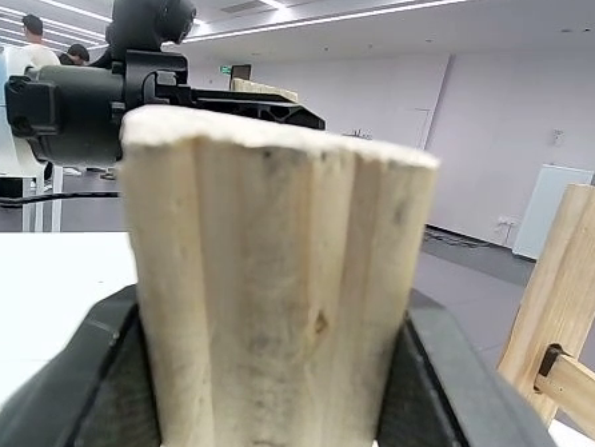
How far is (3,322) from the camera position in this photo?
358 millimetres

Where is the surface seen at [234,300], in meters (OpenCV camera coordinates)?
(-0.010, 0.013, 0.064)

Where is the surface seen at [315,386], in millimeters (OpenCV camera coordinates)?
(3, 29, 70)

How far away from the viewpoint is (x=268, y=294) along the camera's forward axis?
0.211 ft

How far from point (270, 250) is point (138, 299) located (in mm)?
26

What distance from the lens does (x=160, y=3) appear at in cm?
21.3

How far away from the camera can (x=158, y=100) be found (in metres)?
0.21

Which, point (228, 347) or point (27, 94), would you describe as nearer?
point (228, 347)

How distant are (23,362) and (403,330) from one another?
35.6cm

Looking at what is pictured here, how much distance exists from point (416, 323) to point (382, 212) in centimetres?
2.0

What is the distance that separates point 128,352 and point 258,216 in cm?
3.0

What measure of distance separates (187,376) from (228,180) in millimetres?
35

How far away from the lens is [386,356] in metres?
0.07

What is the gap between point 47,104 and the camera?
201mm

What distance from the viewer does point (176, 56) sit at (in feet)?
0.73

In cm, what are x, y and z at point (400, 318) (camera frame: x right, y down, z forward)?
(1.7, 1.6, 6.9)

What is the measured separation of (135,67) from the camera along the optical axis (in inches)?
8.25

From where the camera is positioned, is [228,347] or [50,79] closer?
[228,347]

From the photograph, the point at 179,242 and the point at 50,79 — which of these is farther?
the point at 50,79

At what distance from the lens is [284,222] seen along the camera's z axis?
0.06 m
